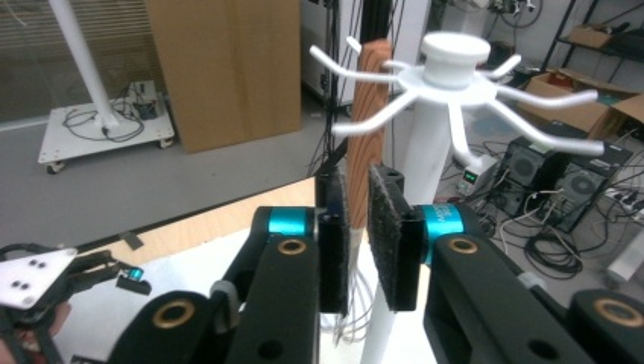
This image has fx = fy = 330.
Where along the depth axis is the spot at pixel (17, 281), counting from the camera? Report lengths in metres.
0.29 m
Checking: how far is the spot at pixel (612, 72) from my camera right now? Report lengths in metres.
2.28 m
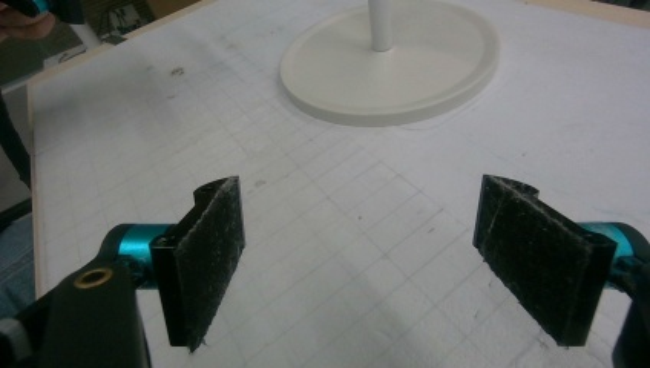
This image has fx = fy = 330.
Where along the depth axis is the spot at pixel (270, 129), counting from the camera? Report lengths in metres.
0.29 m
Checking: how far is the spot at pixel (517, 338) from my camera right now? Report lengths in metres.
0.15 m
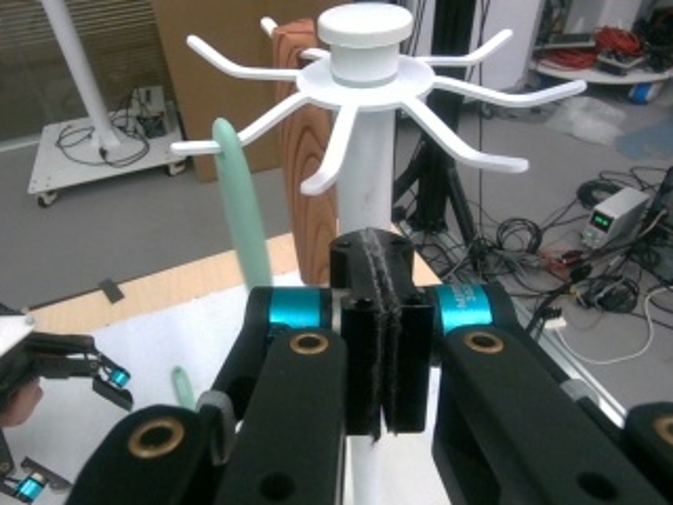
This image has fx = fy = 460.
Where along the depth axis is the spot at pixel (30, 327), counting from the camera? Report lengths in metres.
0.32 m
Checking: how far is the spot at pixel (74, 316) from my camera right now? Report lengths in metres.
0.64 m
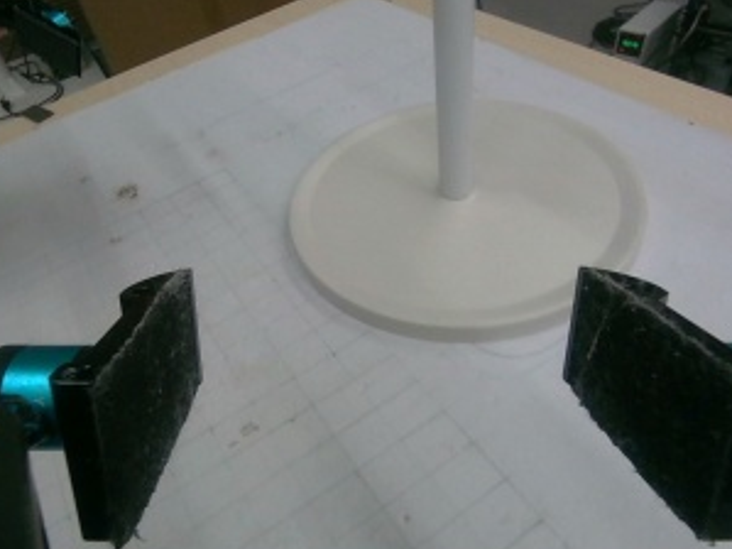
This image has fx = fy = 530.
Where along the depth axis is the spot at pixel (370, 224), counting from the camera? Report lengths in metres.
0.32 m
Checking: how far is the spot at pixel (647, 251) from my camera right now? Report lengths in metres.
0.29 m
